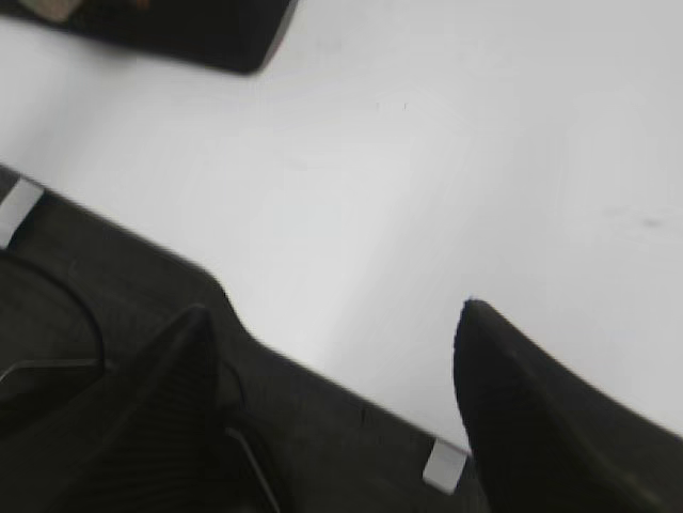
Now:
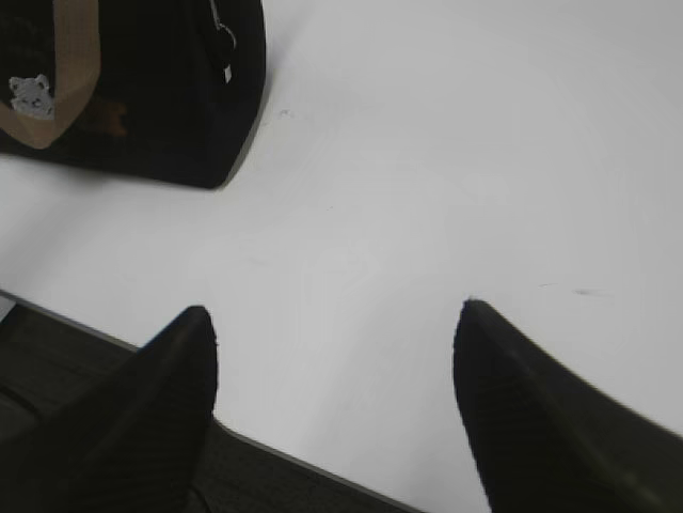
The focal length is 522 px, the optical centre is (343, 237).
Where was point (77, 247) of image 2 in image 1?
[103, 135]
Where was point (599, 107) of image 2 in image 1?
out of view
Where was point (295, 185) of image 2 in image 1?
[342, 72]
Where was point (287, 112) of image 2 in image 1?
out of view
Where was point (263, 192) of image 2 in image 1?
[305, 80]
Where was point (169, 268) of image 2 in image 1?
[201, 166]
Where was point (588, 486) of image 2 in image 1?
on the gripper
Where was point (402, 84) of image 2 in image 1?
out of view
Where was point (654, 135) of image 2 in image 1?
out of view
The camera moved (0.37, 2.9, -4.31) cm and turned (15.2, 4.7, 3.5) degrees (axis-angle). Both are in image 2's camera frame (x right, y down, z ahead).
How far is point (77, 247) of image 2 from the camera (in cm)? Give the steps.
Same point in image 1: (103, 135)
Lens distortion: small
Without the rotation = (103, 135) rotated by (-15.2, -4.7, -3.5) degrees = (51, 290)
Parallax in y = 290 - 247 = 43 px
Pixels from centre = 290 - 237 = 53 px
Depth = (focal length × move down - pixels from centre × move ahead) / parallax = (522 × 2.9 - 53 × (-4.31)) / 43 = (1513.8 - (-228.43)) / 43 = 1742.23 / 43 = 40.5 cm
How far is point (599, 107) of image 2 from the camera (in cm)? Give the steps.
Same point in image 1: out of view, so can't triangulate
Depth by eye ≈ 49.8 cm
